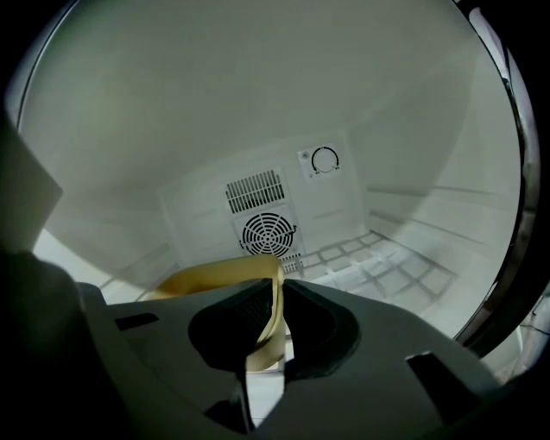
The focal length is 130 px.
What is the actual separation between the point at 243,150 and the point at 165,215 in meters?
0.183

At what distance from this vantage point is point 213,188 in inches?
7.87

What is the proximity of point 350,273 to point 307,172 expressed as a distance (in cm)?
15.9

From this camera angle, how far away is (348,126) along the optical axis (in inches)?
6.43

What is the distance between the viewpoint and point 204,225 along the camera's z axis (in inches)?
8.39

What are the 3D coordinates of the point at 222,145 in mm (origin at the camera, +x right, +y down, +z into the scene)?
(-79, -111, 171)

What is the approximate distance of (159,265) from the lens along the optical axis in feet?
0.540

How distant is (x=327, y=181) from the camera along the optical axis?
0.659 ft

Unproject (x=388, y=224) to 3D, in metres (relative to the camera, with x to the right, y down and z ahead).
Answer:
(0.169, 0.008, 0.157)

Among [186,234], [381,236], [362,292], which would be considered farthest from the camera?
[186,234]

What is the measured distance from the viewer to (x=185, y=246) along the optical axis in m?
0.221

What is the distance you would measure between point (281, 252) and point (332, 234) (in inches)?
3.79

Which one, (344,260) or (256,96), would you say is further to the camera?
(344,260)

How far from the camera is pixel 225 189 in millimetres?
201

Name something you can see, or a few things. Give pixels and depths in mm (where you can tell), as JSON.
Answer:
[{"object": "dial", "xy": [325, 161], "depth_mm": 193}, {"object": "white wire shelf", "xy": [380, 263]}, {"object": "tan container", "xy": [211, 276]}, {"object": "fridge", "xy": [173, 103]}, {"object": "round fan grille", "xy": [268, 232], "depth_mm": 214}]

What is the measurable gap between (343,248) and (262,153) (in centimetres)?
20.3

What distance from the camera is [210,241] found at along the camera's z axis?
0.720 feet

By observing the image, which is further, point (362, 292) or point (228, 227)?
point (228, 227)
